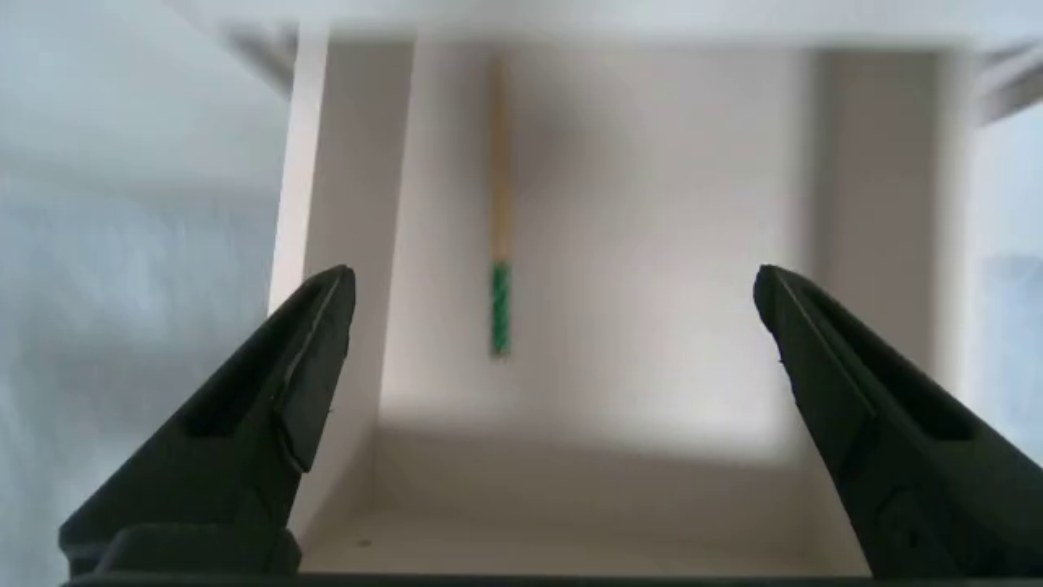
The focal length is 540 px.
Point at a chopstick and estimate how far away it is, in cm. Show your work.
Location: (499, 212)
Edges: (499, 57), (502, 356)
Apparent span = sqrt((502 - 499)**2 + (356 - 57)**2) = 299 px
Actual span ~ 23.9 cm
Distance from the camera = focal length * actual span / apparent span = 540 * 23.9 / 299 = 43.2 cm
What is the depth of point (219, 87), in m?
0.28
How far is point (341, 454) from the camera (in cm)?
36.0
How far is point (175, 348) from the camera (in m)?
0.84
